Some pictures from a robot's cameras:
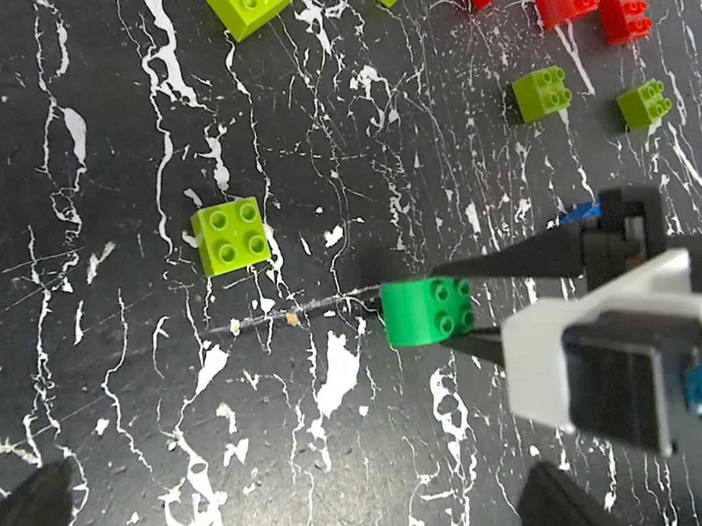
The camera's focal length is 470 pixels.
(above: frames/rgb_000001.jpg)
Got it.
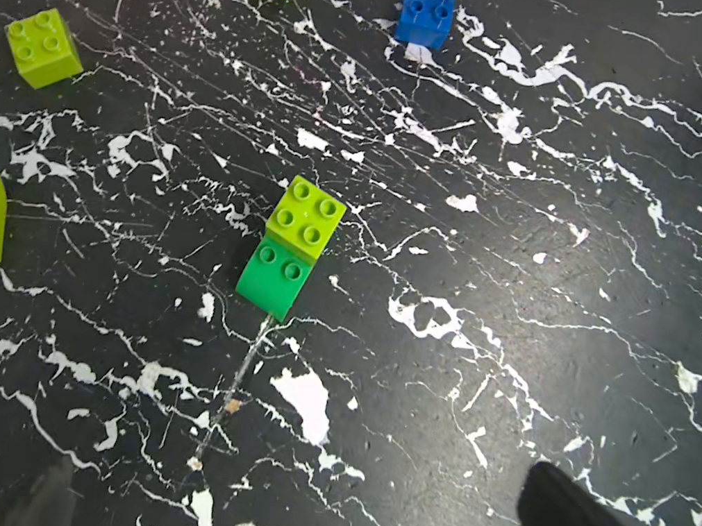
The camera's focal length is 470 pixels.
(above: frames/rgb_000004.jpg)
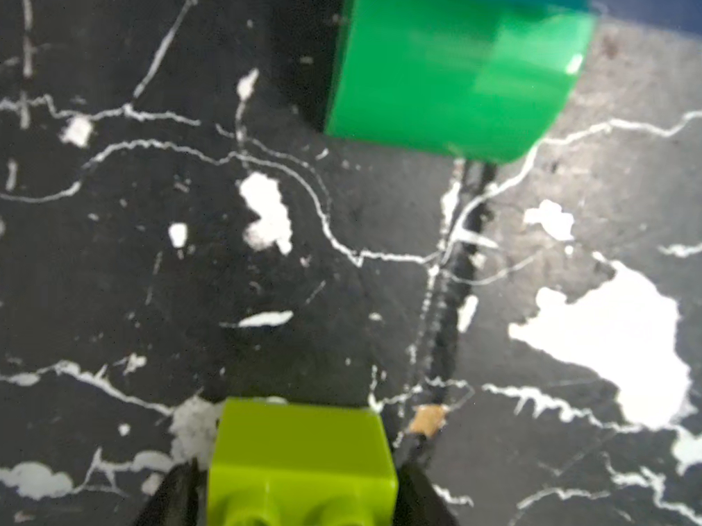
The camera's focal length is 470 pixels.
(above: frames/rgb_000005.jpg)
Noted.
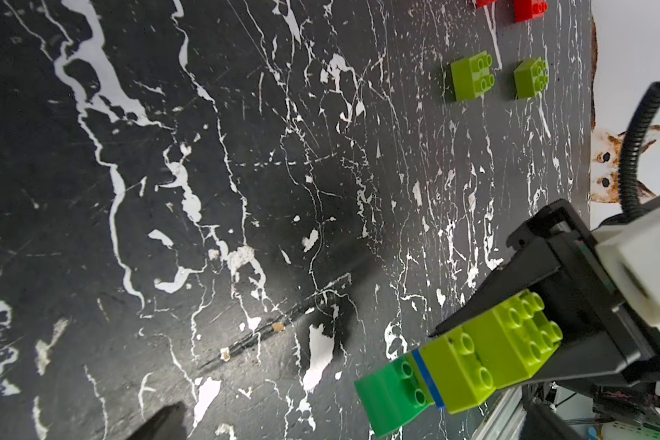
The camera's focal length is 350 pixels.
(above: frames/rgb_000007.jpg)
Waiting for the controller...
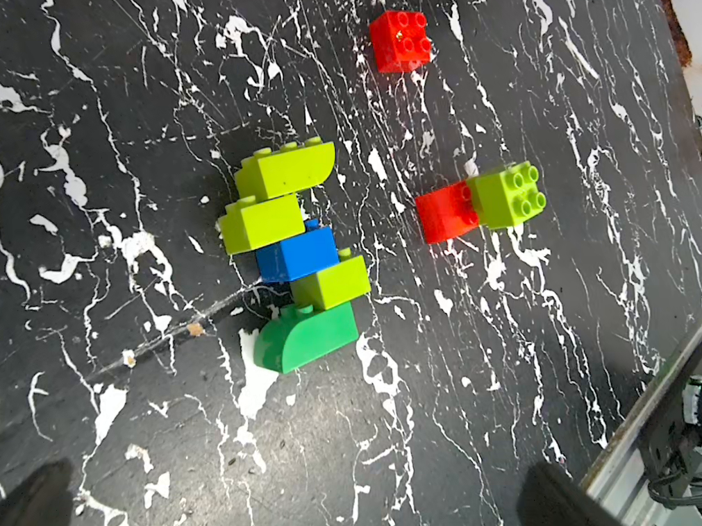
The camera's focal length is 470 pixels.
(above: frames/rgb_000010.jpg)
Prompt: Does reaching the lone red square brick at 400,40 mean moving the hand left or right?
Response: right

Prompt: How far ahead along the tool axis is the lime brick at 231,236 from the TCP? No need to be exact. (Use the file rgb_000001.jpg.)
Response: 14 cm

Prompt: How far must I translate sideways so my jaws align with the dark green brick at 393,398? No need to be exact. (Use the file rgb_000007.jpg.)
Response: right: 2 cm

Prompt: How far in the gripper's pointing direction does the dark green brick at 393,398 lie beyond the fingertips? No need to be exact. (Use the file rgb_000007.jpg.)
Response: 6 cm

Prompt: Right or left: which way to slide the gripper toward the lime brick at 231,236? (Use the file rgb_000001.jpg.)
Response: left

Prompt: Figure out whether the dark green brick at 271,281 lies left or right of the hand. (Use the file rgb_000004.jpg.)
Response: left

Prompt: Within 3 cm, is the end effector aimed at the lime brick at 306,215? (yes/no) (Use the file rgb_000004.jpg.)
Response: yes

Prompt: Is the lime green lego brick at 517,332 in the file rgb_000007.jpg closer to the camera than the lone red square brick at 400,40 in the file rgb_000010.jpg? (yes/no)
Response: yes

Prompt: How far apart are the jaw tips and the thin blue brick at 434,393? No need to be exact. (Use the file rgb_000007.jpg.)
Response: 9 cm

